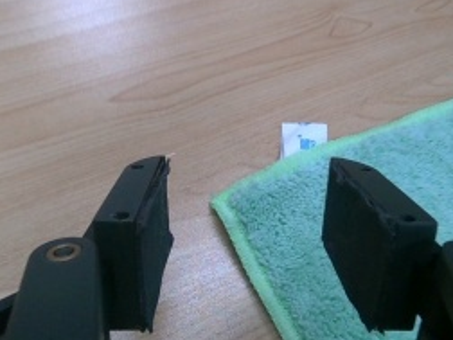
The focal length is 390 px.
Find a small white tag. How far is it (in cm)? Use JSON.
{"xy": [302, 135], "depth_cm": 17.5}
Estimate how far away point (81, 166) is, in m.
0.15
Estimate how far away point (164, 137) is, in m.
0.17
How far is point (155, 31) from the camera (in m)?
0.20
